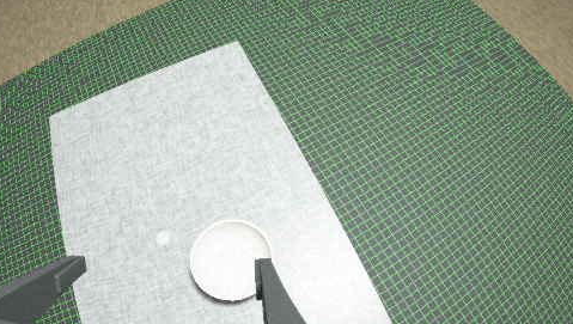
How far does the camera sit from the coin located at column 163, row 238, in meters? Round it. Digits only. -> 0.44
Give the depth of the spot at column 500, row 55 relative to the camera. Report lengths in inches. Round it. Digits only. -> 23
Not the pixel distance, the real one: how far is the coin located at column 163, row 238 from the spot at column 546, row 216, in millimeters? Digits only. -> 536
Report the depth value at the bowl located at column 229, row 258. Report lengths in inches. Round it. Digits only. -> 17
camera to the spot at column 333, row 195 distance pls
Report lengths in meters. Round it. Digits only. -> 0.47
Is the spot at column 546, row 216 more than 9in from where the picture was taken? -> yes
